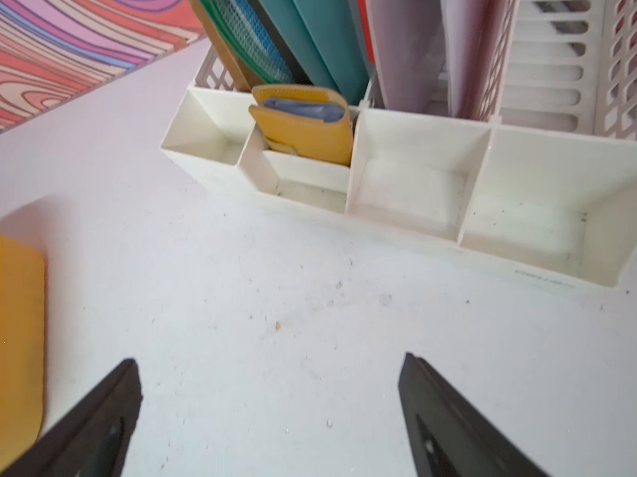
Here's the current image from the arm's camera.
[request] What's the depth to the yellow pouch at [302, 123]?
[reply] 0.214 metres
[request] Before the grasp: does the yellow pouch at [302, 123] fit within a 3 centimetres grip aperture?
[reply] nope
